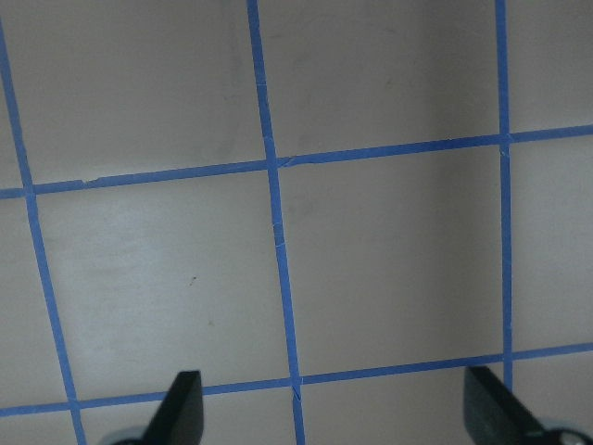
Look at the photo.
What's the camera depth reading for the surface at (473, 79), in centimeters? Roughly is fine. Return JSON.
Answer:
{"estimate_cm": 42}
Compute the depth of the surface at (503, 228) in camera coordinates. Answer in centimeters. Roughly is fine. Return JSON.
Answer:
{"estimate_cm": 45}
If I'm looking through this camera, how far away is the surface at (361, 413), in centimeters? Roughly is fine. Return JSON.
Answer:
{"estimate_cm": 49}
